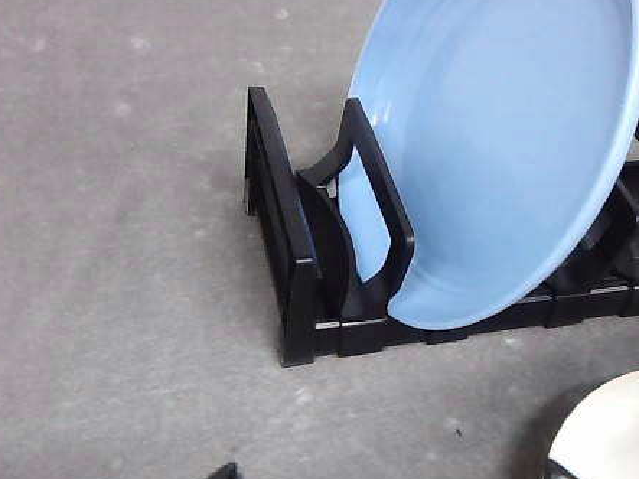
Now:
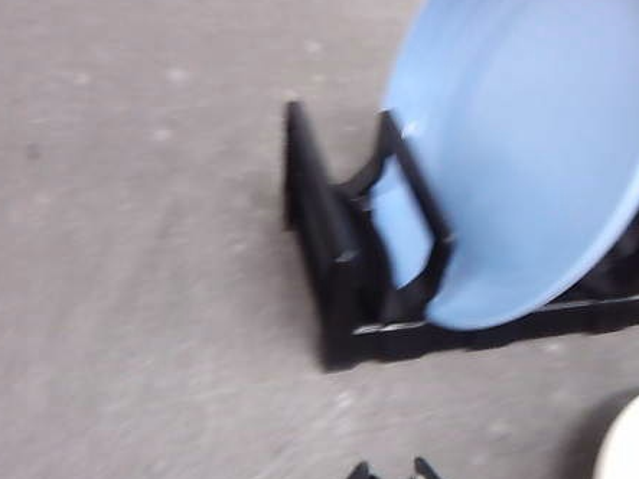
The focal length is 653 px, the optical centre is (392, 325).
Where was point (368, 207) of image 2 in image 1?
[334, 193]
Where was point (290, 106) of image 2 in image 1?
[253, 91]
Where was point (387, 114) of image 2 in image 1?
[351, 103]
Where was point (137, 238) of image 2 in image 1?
[95, 223]
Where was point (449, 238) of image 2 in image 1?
[411, 238]
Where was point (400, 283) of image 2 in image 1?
[363, 277]
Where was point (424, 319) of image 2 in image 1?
[385, 316]
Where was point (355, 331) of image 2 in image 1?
[316, 326]
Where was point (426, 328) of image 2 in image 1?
[386, 323]
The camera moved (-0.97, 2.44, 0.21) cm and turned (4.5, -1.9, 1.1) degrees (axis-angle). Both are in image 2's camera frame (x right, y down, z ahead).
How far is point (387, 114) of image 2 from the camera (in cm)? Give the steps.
Match in image 1: (351, 103)
Lens distortion: small
Without the rotation = (351, 103) rotated by (-4.5, 1.9, -1.1) degrees = (370, 160)
Parallax in y = 160 - 114 = 46 px
Pixels from centre = 160 - 325 = -165 px
Depth = (focal length * move down - pixels from centre * move ahead) / parallax = (653 * 2.44 - (-165) * 0.21) / 46 = (1593.32 - (-34.65)) / 46 = 1627.97 / 46 = 35.4 cm
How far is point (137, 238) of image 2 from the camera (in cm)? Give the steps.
Match in image 1: (95, 223)
Lens distortion: small
Without the rotation = (95, 223) rotated by (-4.5, 1.9, -1.1) degrees = (122, 281)
Parallax in y = 281 - 238 = 43 px
Pixels from centre = 281 - 325 = -44 px
Depth = (focal length * move down - pixels from centre * move ahead) / parallax = (653 * 2.44 - (-44) * 0.21) / 43 = (1593.32 - (-9.24)) / 43 = 1602.56 / 43 = 37.3 cm
